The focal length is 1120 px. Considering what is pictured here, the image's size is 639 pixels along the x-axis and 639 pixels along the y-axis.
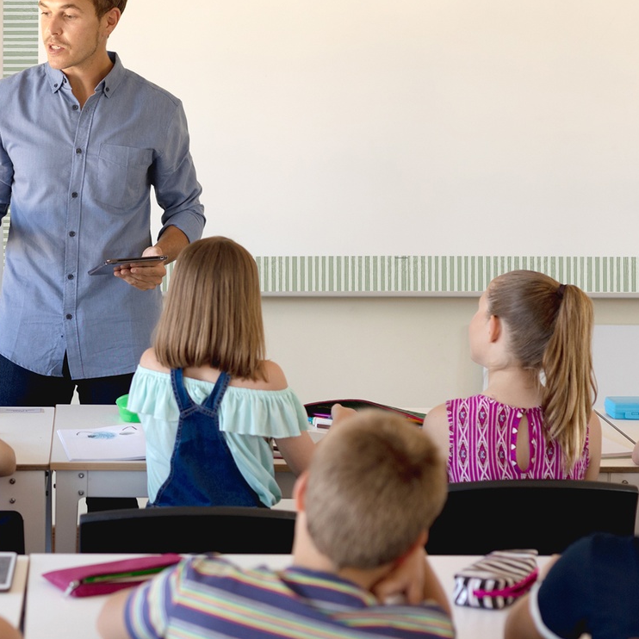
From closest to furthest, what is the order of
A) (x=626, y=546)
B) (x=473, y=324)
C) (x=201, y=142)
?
(x=626, y=546)
(x=473, y=324)
(x=201, y=142)

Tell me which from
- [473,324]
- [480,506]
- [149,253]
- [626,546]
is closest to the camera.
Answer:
[626,546]

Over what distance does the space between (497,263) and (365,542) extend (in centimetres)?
326

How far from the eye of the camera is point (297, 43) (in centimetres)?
432

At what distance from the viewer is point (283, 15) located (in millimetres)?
4298

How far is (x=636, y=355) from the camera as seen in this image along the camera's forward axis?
4574mm

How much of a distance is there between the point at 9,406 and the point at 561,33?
2619mm

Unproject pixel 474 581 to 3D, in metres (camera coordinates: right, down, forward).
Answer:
(0.24, 0.40, 1.71)

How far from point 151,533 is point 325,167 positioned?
264cm

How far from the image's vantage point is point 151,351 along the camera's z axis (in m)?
2.41

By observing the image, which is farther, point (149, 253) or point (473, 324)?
point (149, 253)

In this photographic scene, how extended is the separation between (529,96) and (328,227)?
3.11 ft

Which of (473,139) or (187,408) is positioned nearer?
(187,408)

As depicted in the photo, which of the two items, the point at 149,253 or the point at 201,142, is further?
the point at 201,142

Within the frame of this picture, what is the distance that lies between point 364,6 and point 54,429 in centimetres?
228

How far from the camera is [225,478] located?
7.59 ft

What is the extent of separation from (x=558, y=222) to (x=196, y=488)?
261 cm

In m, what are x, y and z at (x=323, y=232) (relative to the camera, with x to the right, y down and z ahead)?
(0.02, -0.34, 4.42)

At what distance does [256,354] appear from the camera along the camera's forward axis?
234cm

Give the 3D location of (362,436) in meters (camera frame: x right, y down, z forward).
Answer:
(0.05, 0.14, 1.36)

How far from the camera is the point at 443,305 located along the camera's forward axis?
14.9ft

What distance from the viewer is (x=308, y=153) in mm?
4379

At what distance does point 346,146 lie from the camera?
14.4 feet
